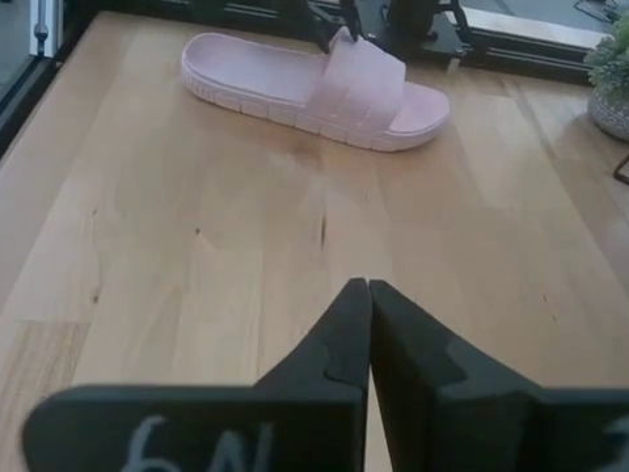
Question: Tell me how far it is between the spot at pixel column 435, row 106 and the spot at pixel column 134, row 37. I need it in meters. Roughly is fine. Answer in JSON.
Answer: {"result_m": 0.31}

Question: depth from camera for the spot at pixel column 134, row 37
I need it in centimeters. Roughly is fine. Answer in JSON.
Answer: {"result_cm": 44}

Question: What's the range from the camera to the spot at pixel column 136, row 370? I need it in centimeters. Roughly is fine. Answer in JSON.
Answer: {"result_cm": 23}

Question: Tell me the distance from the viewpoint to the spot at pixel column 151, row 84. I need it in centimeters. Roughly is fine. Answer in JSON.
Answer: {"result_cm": 40}

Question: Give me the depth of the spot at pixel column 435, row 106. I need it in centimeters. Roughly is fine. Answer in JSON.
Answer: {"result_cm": 40}

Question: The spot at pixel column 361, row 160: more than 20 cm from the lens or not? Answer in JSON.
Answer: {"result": true}

